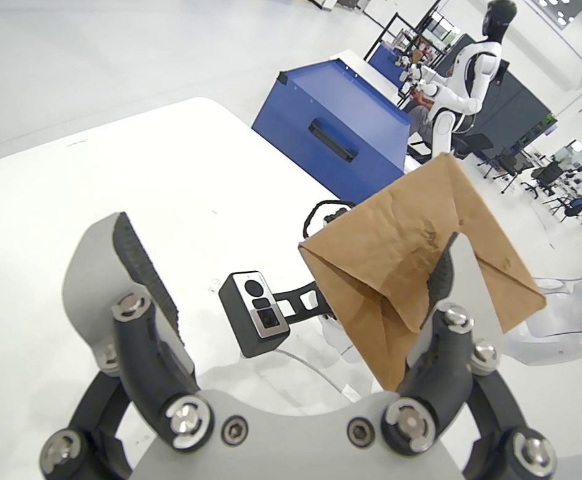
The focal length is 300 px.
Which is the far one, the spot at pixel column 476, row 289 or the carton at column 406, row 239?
I think the carton at column 406, row 239.
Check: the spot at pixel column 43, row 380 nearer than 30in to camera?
Yes.
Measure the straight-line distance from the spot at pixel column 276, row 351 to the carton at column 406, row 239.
Just about 31cm.
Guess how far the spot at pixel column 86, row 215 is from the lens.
I'd say 38cm.
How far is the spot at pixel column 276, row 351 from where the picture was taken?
It's 41cm away.
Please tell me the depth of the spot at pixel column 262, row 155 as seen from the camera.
About 67cm.
